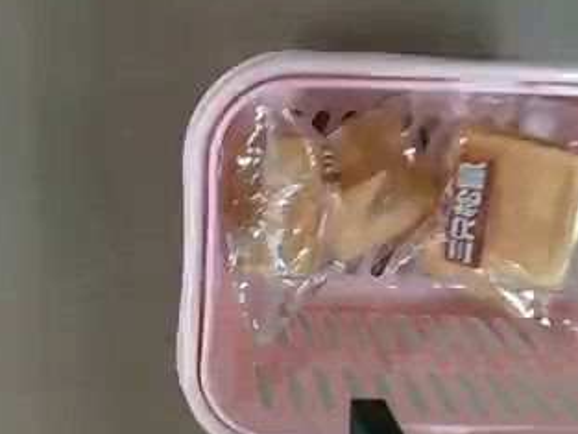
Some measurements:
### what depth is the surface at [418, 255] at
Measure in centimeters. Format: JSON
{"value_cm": 44.7}

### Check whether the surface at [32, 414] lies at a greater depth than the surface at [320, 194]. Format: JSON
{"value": true}

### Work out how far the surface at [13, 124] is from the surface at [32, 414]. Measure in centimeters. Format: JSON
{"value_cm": 21.2}

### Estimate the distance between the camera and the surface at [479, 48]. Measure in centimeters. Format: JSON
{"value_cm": 47.8}

